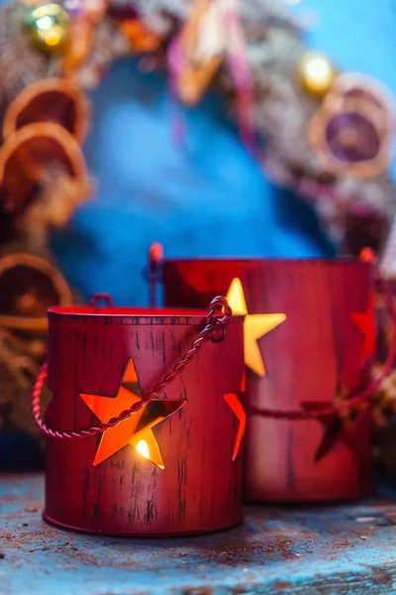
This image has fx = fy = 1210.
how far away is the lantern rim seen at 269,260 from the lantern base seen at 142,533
Approximately 13.4 cm.
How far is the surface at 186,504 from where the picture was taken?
Approximately 48.0 cm.
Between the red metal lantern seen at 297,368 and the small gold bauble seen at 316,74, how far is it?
Approximately 19.1 cm.
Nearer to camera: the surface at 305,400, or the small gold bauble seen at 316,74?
The surface at 305,400.
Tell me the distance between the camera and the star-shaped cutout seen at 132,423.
Approximately 47.7 cm.
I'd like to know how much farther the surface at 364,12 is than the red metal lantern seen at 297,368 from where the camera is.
Approximately 13.1 cm.
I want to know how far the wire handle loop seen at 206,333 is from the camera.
Approximately 47.4 cm.
